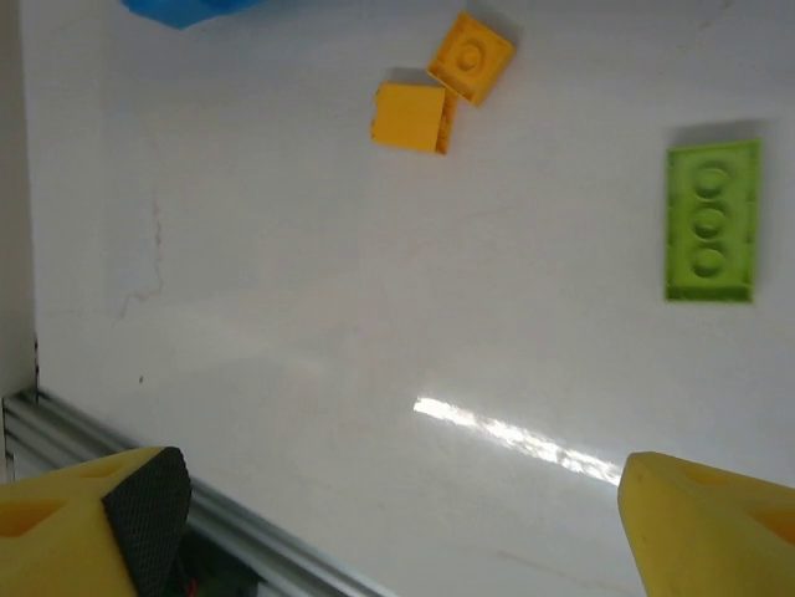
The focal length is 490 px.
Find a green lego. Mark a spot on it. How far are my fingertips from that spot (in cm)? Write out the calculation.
Where the fingertips would meet: pixel (402, 473), depth ~ 9.4 cm
Green lego: pixel (713, 179), depth ~ 19.4 cm
Forward = object depth - fingertip depth = 19.4 - 9.4 = 10.0 cm
Right of the fingertips ~ 12.7 cm
Down from the fingertips ~ -8.1 cm
Straight-line distance = sqrt(forward**2 + right**2 + down**2) = sqrt(10.0**2 + 12.7**2 + (-8.1)**2) = 18.1 cm
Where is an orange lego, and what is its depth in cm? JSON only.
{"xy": [473, 55], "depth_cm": 23.3}
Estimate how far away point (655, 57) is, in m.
0.205
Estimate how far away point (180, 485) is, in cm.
9.2
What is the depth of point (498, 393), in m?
0.263
